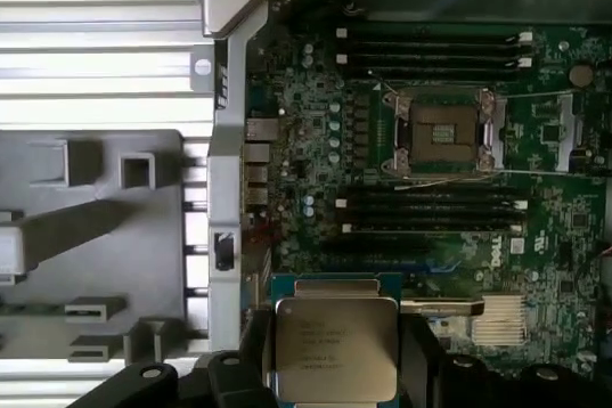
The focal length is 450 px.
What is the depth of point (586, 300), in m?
0.39
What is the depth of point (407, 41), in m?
0.37
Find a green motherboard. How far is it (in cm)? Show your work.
Pixel: (504, 223)
Endpoints: (268, 194), (604, 201)
Size in the image = √((604 - 268)² + (201 - 194)²) = 336 px
Actual size ≈ 29.0 cm
Depth = focal length · actual size / size in the image = 450 · 29.0 / 336 = 38.8 cm
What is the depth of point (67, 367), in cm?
40.5
